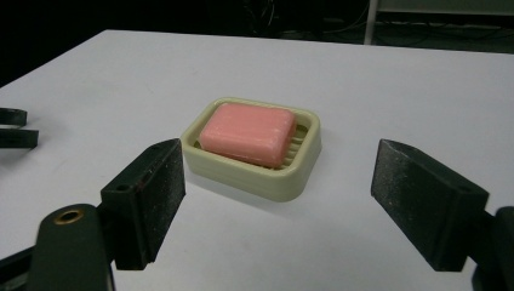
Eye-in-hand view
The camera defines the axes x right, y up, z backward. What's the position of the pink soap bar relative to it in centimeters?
[-0.8, 0.9, -22.3]
